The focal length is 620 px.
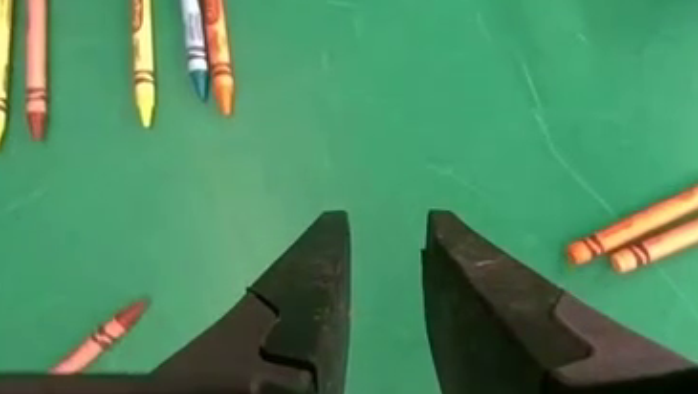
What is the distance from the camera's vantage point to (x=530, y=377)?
6.7cm

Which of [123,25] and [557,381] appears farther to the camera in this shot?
[123,25]

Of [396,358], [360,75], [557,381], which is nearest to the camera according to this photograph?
[557,381]

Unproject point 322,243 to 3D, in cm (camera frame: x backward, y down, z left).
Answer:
(-9.2, 0.7, 0.4)

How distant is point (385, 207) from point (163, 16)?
0.139 m

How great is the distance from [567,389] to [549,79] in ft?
0.806

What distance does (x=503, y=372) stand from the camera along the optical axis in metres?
0.074

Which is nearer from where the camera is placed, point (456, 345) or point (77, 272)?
point (456, 345)

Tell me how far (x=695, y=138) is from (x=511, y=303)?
24.8cm

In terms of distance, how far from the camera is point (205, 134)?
280mm

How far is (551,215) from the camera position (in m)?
0.273

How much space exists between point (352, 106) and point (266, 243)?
7.3 centimetres

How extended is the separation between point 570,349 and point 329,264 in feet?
0.105

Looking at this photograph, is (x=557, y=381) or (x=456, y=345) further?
(x=456, y=345)

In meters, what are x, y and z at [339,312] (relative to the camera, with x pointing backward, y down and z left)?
(-0.078, 0.014, 0.001)

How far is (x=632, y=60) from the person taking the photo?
0.285 metres

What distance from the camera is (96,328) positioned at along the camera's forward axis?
0.873 ft

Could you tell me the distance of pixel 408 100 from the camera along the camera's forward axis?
282 millimetres

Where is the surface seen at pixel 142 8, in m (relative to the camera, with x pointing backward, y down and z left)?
(-0.284, -0.089, 0.097)

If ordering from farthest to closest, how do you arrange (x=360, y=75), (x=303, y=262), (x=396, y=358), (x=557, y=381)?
(x=360, y=75)
(x=396, y=358)
(x=303, y=262)
(x=557, y=381)

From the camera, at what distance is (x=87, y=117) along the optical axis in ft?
0.925

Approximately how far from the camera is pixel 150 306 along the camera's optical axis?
26.8 cm

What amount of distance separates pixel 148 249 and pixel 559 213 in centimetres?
17.9
